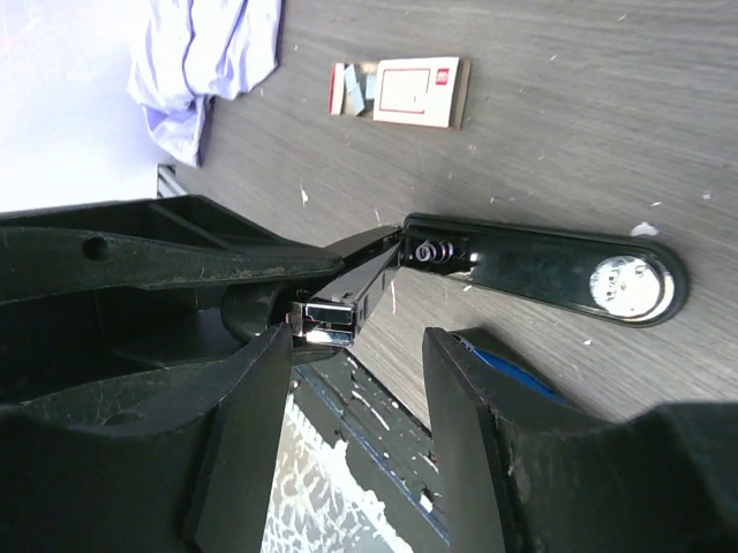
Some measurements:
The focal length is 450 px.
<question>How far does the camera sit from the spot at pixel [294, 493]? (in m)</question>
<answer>The depth of the spot at pixel [294, 493] is 0.504 m.</answer>
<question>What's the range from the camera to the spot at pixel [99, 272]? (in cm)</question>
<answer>From the lens, the spot at pixel [99, 272] is about 14.2 cm away.</answer>
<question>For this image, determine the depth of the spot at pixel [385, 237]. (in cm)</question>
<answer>The distance from the camera to the spot at pixel [385, 237] is 23.4 cm.</answer>
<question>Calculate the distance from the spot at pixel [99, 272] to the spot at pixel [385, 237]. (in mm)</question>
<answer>distance from the spot at pixel [99, 272] to the spot at pixel [385, 237] is roughly 134 mm</answer>
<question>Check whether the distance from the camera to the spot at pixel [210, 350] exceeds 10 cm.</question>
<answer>yes</answer>
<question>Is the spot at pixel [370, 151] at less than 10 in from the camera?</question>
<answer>no</answer>
